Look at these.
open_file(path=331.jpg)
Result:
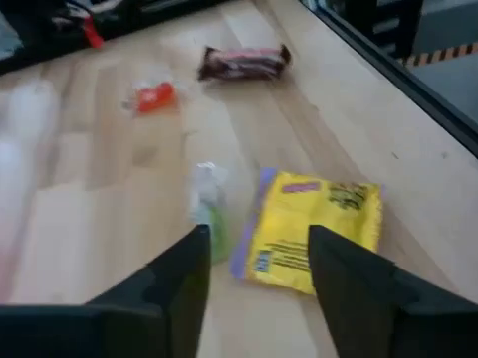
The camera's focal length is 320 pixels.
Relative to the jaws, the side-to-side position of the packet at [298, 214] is 2.9 centimeters right.
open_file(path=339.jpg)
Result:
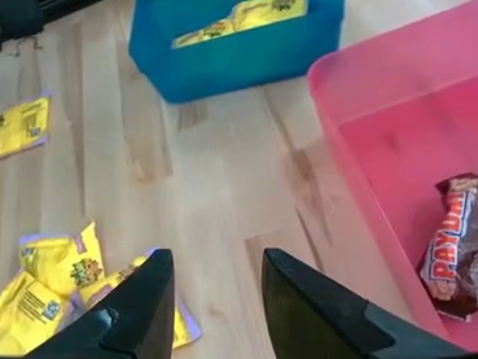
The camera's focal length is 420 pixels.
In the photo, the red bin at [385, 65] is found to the right of the gripper.
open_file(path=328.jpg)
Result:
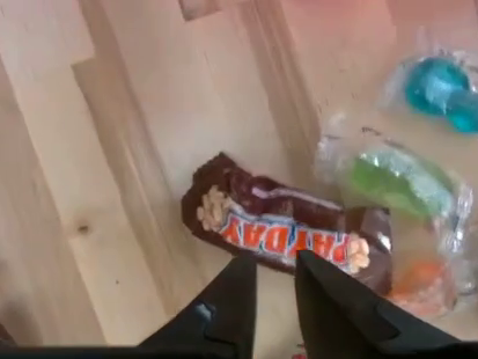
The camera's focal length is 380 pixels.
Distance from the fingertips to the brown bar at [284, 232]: 4.9 centimeters.
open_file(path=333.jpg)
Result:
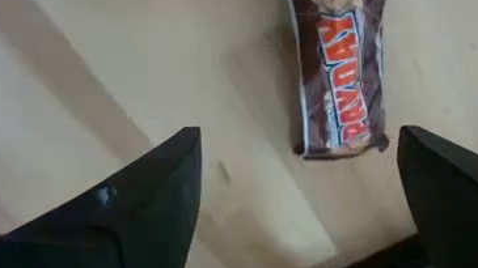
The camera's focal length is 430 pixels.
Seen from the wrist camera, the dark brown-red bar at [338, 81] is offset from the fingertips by 1.5 centimeters right.
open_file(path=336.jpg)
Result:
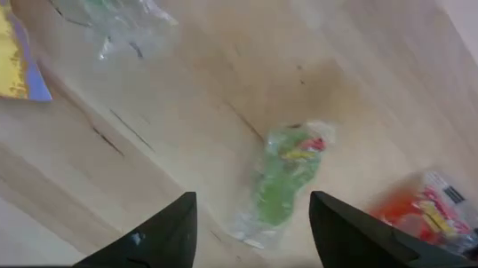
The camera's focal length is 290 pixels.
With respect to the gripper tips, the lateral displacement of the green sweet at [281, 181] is 1.1 centimeters right.
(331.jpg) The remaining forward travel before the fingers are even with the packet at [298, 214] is 7.5 centimeters.
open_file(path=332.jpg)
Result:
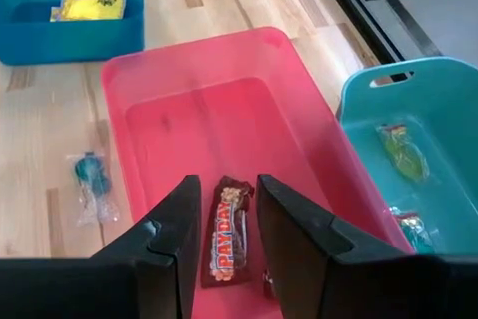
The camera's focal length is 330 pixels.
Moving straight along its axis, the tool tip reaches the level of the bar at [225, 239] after 12.9 centimeters.
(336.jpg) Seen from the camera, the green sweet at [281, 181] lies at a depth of 13.4 centimeters.
